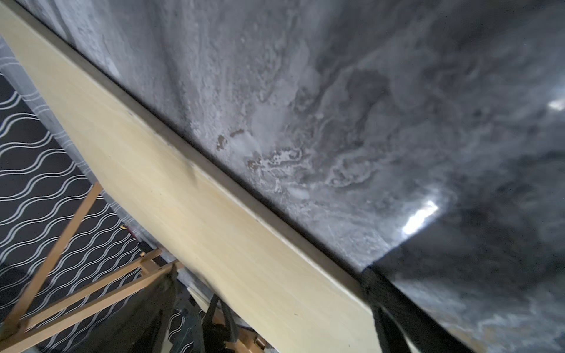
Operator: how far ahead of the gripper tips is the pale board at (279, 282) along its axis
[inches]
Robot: 0.9 in
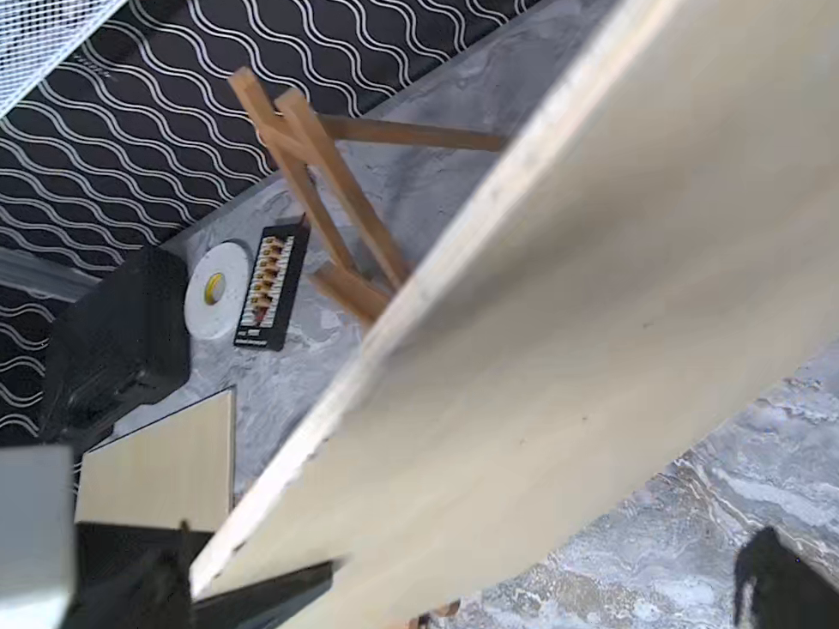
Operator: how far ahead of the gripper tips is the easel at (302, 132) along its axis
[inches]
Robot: 12.0 in
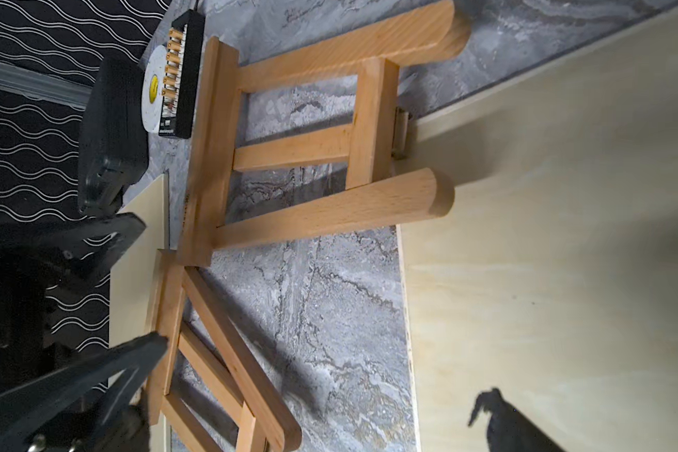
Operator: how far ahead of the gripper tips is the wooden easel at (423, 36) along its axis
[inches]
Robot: 4.7 in
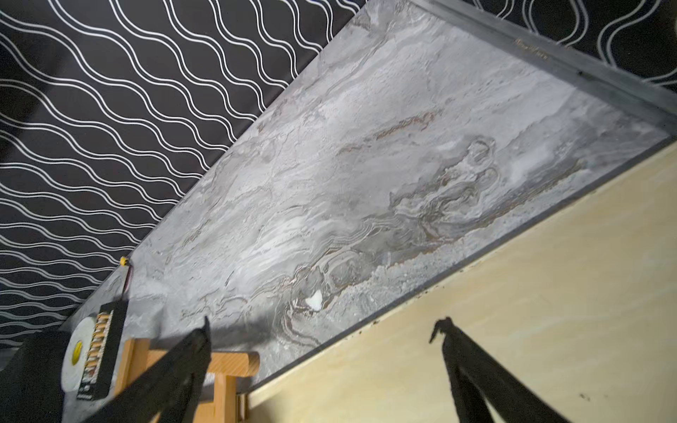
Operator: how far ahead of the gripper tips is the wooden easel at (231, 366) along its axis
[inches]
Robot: 3.4 in
